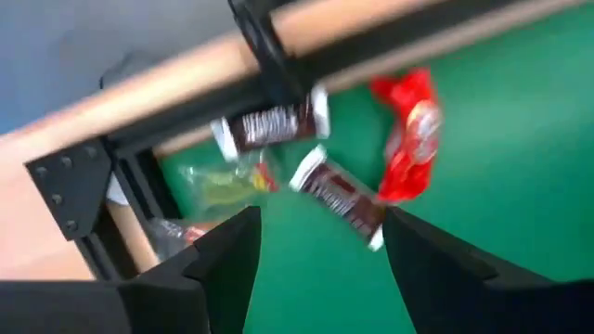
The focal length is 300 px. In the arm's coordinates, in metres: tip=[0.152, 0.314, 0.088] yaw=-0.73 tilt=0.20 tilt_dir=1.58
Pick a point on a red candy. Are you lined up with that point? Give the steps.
Red candy: at (406, 93)
Spot straight below the gripper: (333, 174)
Gap right in the image: about 0.040 m
Gap up in the image: about 0.049 m
Image right, in the arm's axes = (cos(yaw), sin(yaw)) = (cos(-0.73), sin(-0.73)) = (0.745, -0.667)
Image up, in the arm's axes = (-sin(yaw), cos(yaw)) = (0.667, 0.745)
Move = gap right * image right + gap up * image up = 0.040 * (0.745, -0.667) + 0.049 * (0.667, 0.745) = (0.062, 0.010) m
Target = tip + move = (0.152, 0.314) + (0.062, 0.010) = (0.214, 0.324) m
Length of the move = sqrt(0.062^2 + 0.010^2) = 0.063 m
Lined up (within 0.02 m)? 0.063 >= 0.02, so no
